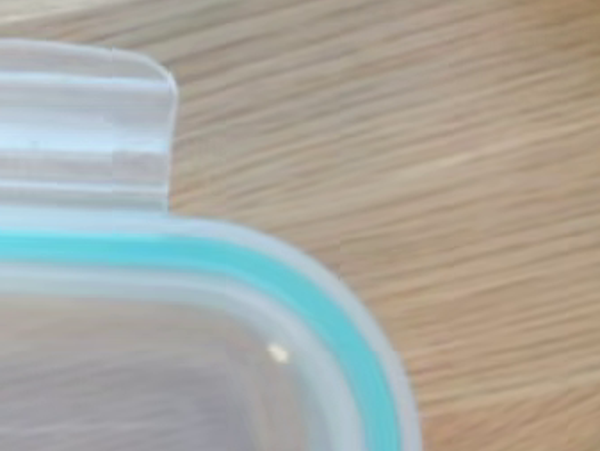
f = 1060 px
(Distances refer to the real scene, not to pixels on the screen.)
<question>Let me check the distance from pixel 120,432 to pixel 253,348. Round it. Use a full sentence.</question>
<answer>distance from pixel 120,432 to pixel 253,348 is roughly 3 cm</answer>
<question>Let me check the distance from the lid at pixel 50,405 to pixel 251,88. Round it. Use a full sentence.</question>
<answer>distance from the lid at pixel 50,405 to pixel 251,88 is roughly 8 cm</answer>
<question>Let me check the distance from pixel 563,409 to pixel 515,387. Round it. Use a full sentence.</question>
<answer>distance from pixel 563,409 to pixel 515,387 is roughly 1 cm</answer>
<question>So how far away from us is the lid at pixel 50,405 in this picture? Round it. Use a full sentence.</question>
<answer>From the lens, the lid at pixel 50,405 is about 22 cm away.</answer>
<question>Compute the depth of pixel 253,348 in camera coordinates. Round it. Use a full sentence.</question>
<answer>From the viewpoint of this photo, pixel 253,348 is 22 cm away.</answer>
